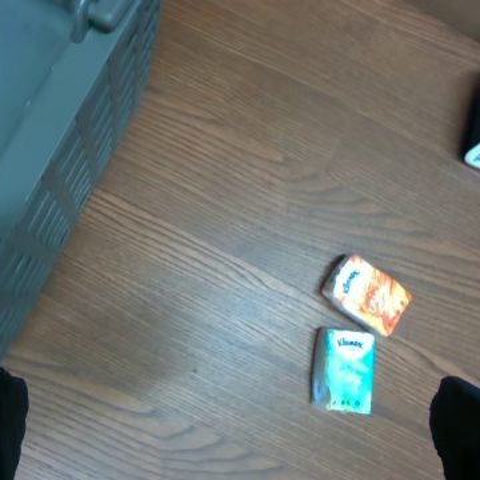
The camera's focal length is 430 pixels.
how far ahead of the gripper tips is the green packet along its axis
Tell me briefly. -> Approx. 9.7 inches.
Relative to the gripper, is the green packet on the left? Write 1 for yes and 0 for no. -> 0
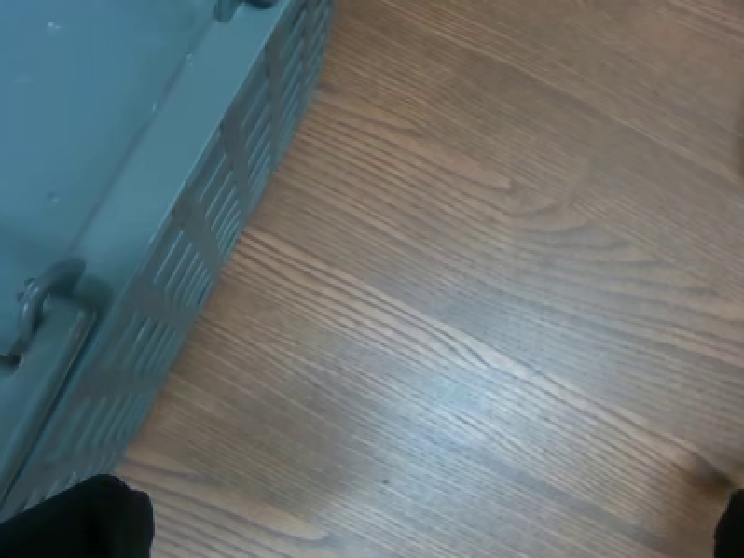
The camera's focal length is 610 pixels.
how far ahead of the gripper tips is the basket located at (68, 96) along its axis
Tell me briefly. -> Approx. 13.8 inches.
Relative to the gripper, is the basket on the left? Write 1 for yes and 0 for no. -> 1
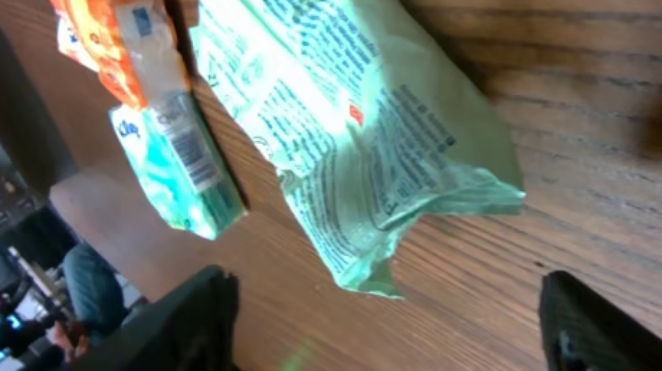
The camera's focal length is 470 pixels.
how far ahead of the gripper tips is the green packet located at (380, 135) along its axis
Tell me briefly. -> Approx. 0.8 inches.
